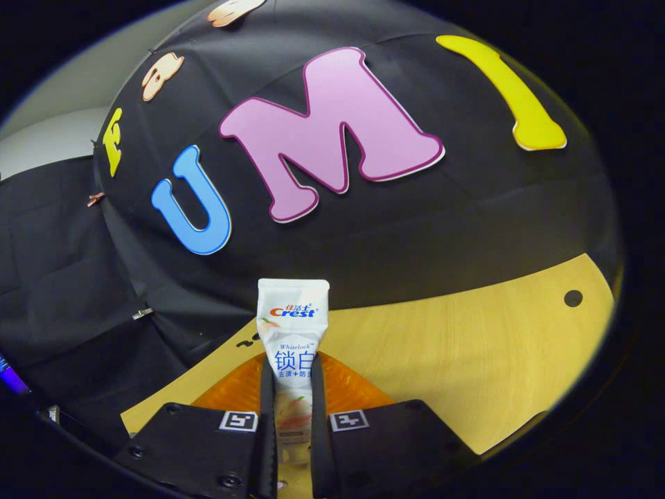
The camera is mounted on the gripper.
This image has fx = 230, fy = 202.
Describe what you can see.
A gripper is holding a white tube of Crest toothpaste above a light wooden surface, with colourful letters stuck to a black cloth backdrop behind it.
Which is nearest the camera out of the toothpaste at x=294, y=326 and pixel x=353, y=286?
The toothpaste at x=294, y=326 is closest.
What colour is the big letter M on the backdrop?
Pinkish purple with a darker border
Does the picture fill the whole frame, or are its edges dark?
The edges are dark, with a curved black border around a wide-angle view.
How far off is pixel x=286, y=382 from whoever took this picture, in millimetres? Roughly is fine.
100 millimetres.
